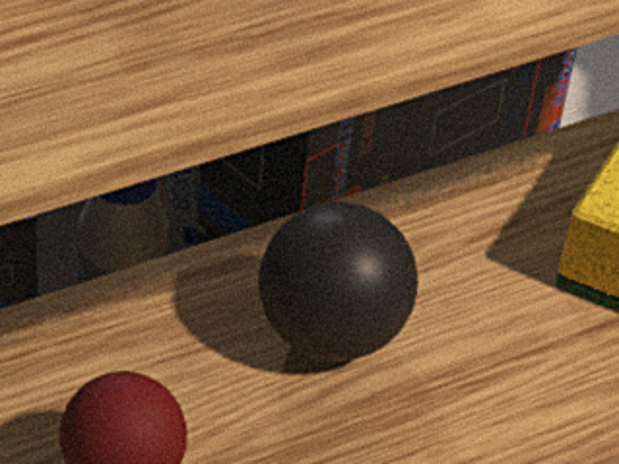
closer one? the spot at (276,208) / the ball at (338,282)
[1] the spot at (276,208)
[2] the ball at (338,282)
2
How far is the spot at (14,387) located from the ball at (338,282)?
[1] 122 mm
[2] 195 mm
1
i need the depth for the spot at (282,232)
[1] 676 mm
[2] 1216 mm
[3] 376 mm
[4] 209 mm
1
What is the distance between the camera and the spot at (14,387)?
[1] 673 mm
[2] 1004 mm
1
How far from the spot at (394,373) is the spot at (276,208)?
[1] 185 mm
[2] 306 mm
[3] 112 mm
1
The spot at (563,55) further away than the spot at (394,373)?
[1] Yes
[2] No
1
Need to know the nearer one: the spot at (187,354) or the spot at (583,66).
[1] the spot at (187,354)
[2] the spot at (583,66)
1
